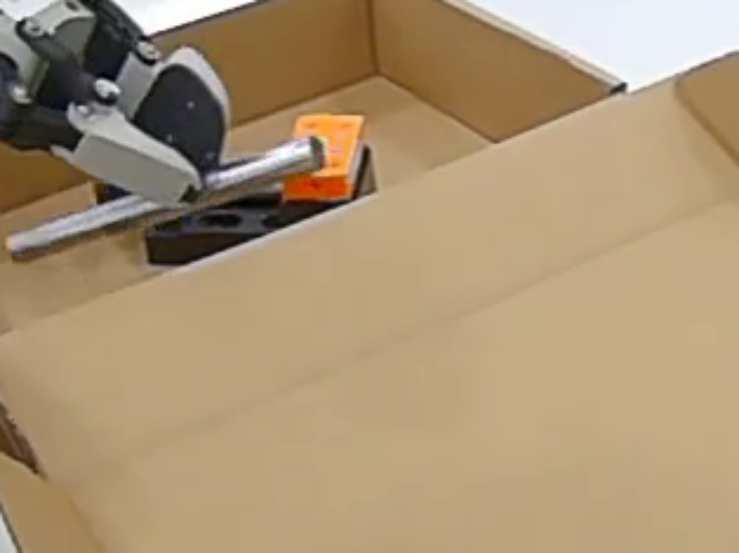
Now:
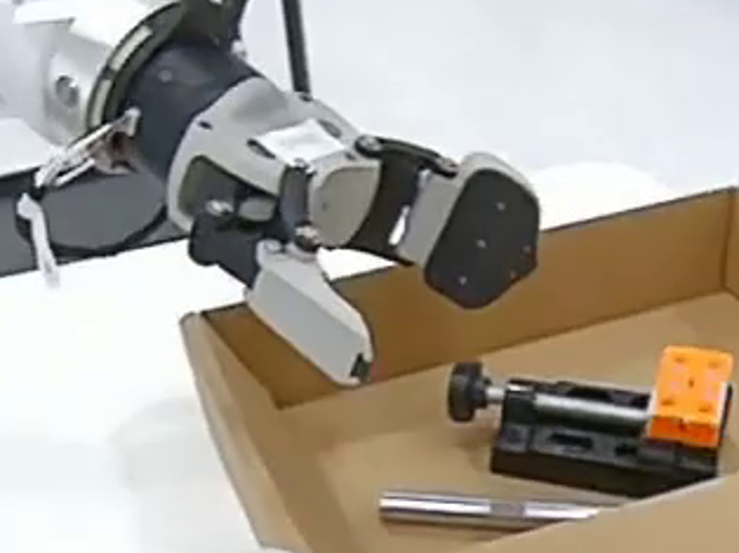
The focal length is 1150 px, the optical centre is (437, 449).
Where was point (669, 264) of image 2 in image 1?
[319, 53]
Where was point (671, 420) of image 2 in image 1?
[305, 179]
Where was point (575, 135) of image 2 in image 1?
out of view
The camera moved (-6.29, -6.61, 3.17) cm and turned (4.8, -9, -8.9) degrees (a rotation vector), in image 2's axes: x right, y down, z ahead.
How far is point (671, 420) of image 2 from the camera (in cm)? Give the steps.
Same point in image 1: (305, 179)
Lens distortion: small
With the camera's turn undone = (305, 179) rotated by (-4.8, 9, 8.9) degrees = (521, 277)
Disparity in x = 521 − 671 = -150 px
Pixels from centre = 521 − 437 = 84 px
Depth = (focal length × move right − pixels from centre × move ahead) ÷ disparity = (1150 × (-6.29) − 84 × 3.17) ÷ (-150) = (-7233.5 − 266.28) ÷ (-150) = -7499.78 ÷ (-150) = 50.0 cm
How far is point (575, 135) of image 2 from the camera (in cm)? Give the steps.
Same point in image 1: out of view, so can't triangulate
Estimated depth ≈ 262.0 cm
